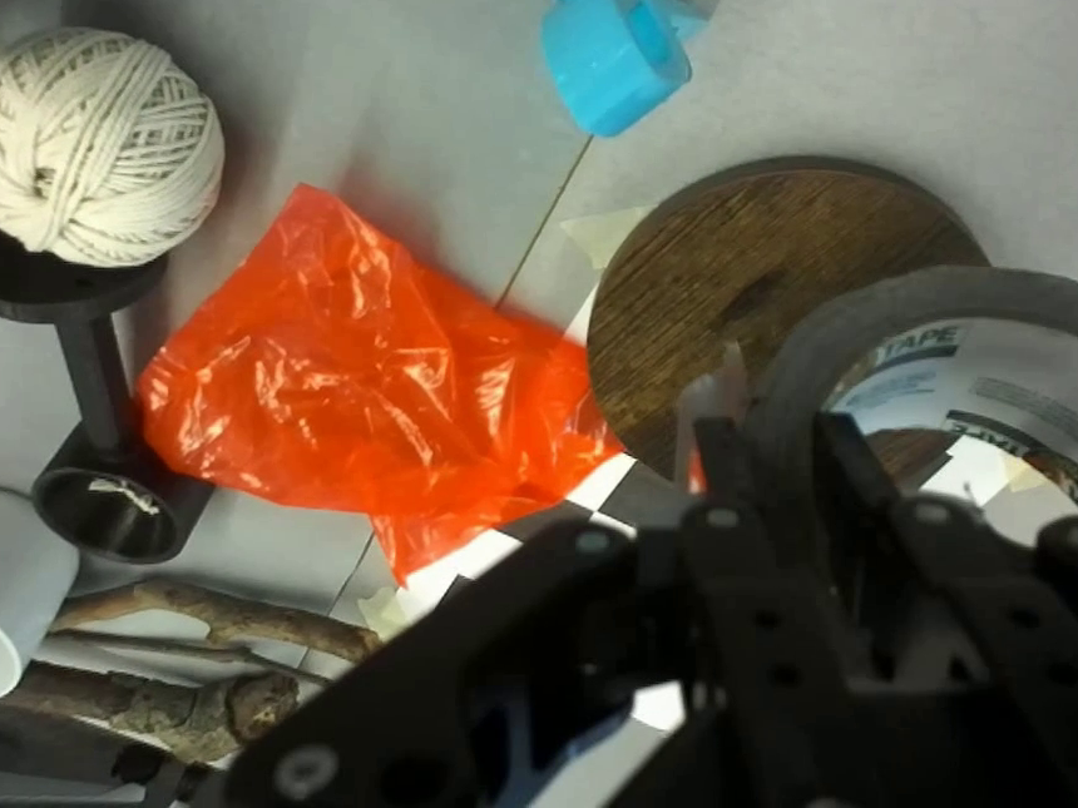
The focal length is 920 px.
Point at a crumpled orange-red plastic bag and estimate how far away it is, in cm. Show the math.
Position in the image: (359, 370)
Edge pixels: (204, 303), (544, 508)
Apparent size = sqrt((544 - 204)**2 + (508 - 303)**2) = 397 px
Real size ~ 18.0 cm
Distance from the camera = focal length * real size / apparent size = 920 * 18.0 / 397 = 41.7 cm
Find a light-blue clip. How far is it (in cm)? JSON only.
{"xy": [608, 50], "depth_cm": 21.5}
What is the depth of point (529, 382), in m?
0.408
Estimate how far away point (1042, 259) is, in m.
0.360
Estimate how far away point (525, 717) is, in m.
0.107
